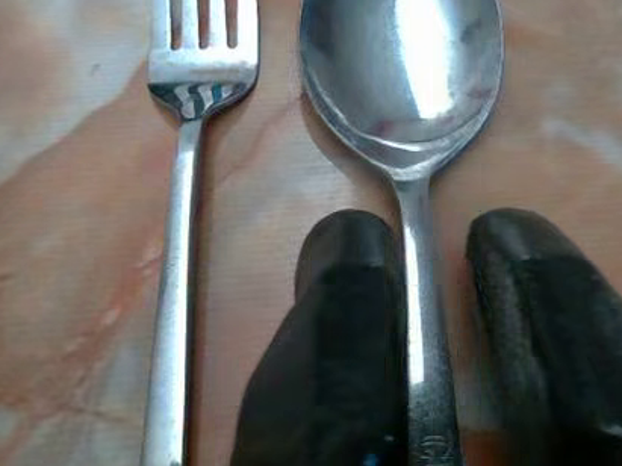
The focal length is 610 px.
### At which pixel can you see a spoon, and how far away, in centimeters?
(x=404, y=24), 12.6 centimetres

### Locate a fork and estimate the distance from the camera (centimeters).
(x=177, y=253), 10.7 centimetres

